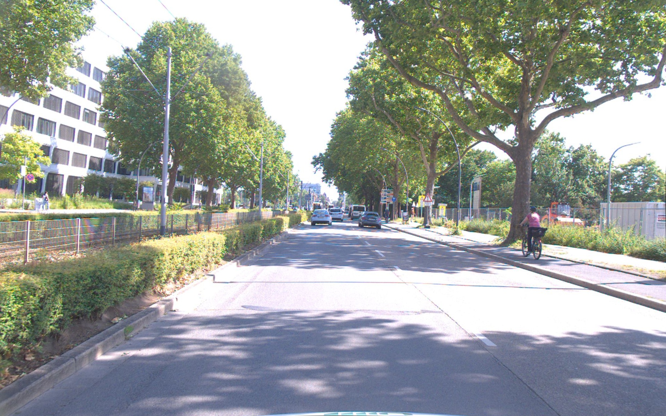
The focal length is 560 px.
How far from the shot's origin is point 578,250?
78.9 feet

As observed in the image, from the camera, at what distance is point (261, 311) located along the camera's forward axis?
848 centimetres

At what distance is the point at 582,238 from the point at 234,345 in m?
24.2

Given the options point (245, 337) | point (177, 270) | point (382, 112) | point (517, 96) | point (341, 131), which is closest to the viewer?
point (245, 337)

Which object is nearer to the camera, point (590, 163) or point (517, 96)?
point (517, 96)

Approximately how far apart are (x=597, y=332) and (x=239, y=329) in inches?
194

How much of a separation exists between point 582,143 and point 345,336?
7920 cm

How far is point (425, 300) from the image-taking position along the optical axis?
32.6ft

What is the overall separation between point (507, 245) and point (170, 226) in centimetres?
1505

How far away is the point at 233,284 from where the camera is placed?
11.5 meters

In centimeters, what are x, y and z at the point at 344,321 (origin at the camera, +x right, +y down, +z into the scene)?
(9, 156, 787)

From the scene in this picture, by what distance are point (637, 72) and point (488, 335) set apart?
21.9 metres

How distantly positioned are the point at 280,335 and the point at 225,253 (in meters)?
7.92

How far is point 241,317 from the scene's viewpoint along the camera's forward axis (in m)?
8.11

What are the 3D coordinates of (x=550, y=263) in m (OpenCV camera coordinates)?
(6.83, 1.82, 18.06)

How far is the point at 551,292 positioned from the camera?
12125 millimetres

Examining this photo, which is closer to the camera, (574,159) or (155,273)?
(155,273)

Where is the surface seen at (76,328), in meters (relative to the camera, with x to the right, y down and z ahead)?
(-2.78, 1.26, 5.95)

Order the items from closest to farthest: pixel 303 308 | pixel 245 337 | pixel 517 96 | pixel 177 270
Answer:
1. pixel 245 337
2. pixel 303 308
3. pixel 177 270
4. pixel 517 96

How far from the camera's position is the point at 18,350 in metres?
4.75

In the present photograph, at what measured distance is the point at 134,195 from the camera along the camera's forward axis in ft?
251

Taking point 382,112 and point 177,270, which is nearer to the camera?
point 177,270

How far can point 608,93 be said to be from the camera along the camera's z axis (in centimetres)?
2365
